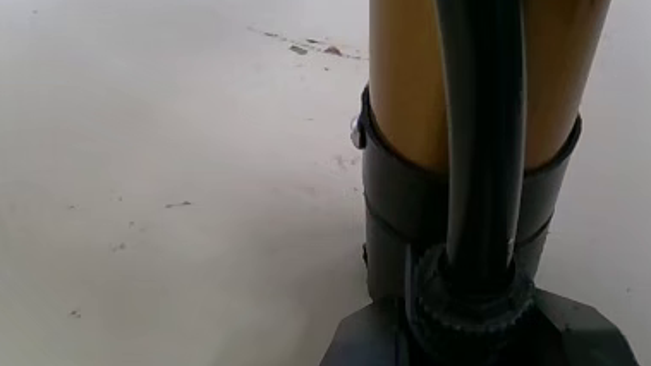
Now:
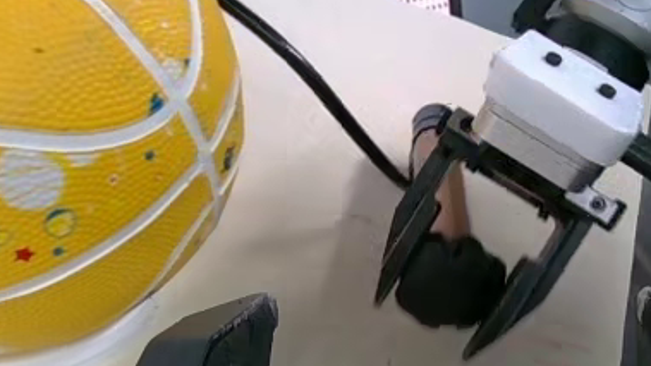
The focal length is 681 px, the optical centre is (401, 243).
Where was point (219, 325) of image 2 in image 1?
on the gripper
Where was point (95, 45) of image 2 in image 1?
out of view
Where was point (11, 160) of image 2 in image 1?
out of view
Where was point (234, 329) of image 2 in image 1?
on the gripper
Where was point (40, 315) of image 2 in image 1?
out of view
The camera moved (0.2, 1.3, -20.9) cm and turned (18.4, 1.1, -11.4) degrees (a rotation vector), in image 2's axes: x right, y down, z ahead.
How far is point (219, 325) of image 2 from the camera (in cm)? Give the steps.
In image 1: it moves with the camera, so can't triangulate
Estimated depth ≈ 7.8 cm
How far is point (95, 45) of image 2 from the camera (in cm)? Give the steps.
In image 1: out of view, so can't triangulate
Estimated depth ≈ 17.8 cm
